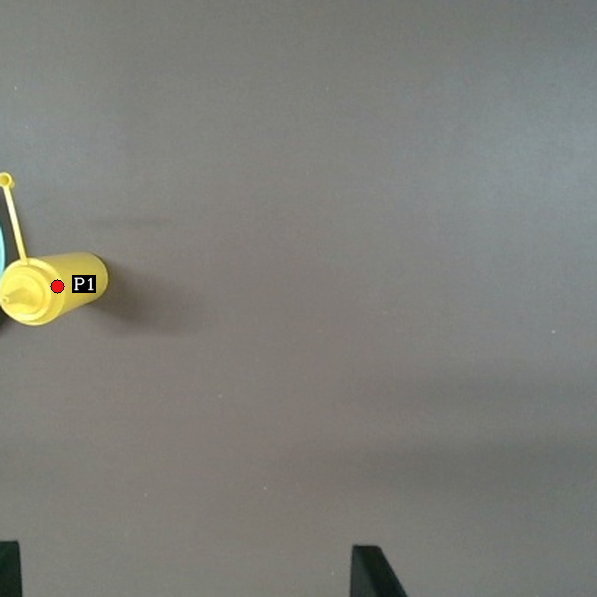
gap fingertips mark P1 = 276 millimeters.
